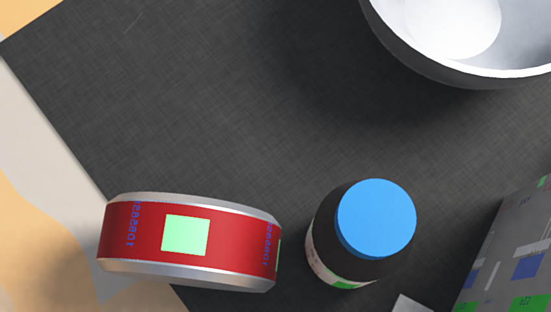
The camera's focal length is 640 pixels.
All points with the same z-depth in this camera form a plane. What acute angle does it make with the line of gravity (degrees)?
75
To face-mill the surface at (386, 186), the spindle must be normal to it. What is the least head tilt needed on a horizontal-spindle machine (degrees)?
90
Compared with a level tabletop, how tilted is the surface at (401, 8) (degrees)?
41
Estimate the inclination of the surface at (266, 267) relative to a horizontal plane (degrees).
62
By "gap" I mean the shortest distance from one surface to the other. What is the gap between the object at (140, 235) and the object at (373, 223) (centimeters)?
1.3
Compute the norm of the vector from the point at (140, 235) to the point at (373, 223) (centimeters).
9.9
